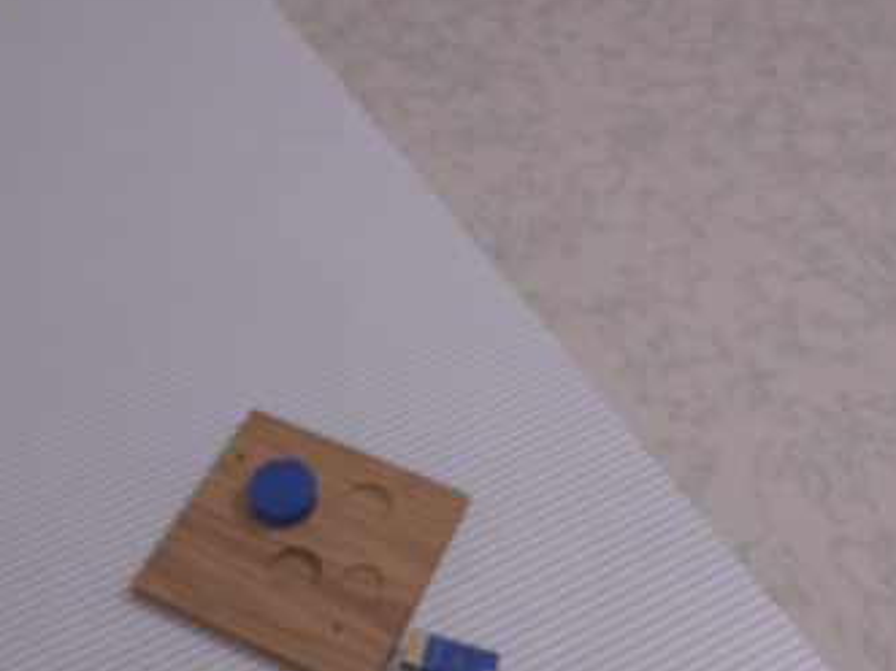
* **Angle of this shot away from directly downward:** 41°
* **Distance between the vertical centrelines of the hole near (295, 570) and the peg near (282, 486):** 5.6 cm
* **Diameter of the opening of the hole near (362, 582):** 2.7 cm
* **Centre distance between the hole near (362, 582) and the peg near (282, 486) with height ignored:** 8.4 cm
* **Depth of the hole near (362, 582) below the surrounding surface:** 0.4 cm
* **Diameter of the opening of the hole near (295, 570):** 3.5 cm
